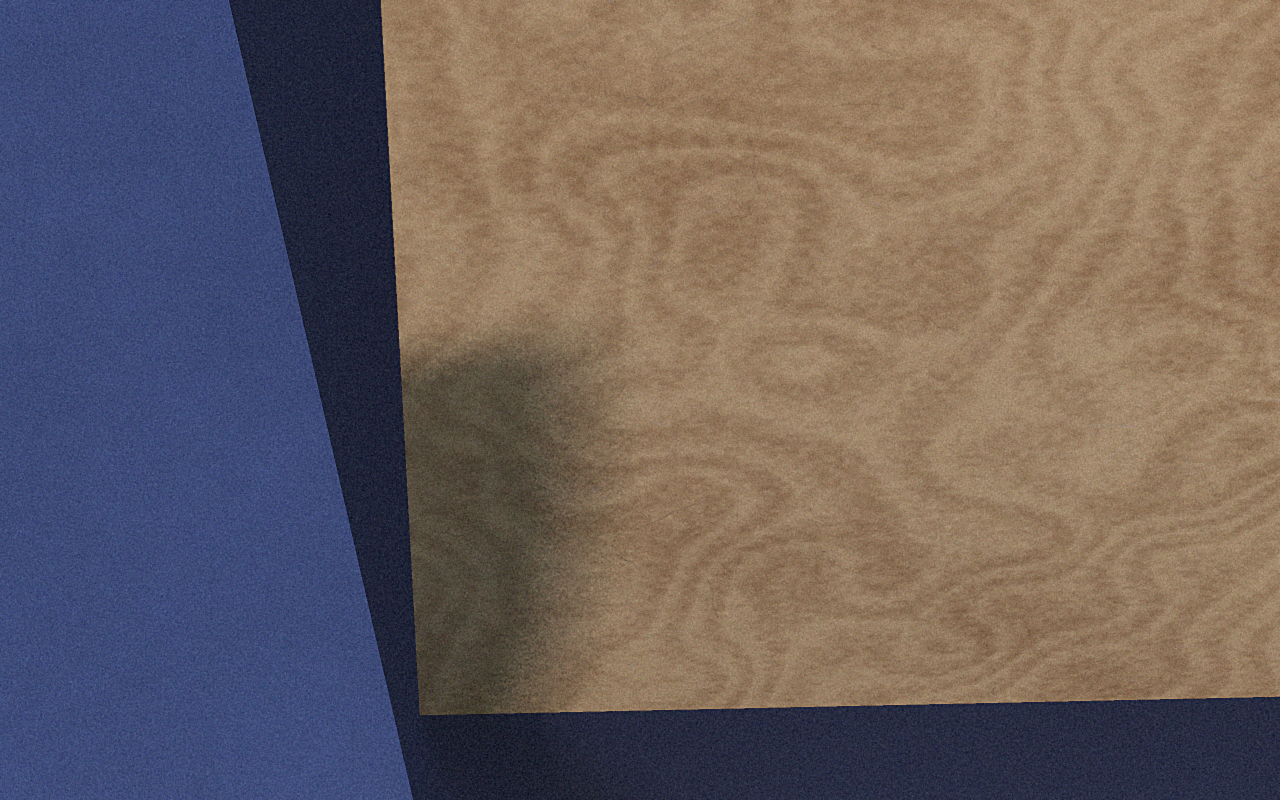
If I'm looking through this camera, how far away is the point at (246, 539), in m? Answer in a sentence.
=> It's about 0.611 m away.
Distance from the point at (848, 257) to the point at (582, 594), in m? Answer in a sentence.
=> It's about 0.100 m.
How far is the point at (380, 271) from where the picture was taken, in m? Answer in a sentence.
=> The point at (380, 271) sits about 0.642 m away.
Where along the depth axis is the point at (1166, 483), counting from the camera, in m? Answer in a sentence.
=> Its depth is about 0.537 m.
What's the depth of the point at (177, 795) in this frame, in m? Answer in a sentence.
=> I'd say 0.584 m.
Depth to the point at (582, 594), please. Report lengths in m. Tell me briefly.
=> 0.559 m.
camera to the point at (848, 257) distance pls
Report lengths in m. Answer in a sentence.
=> Its depth is about 0.482 m.
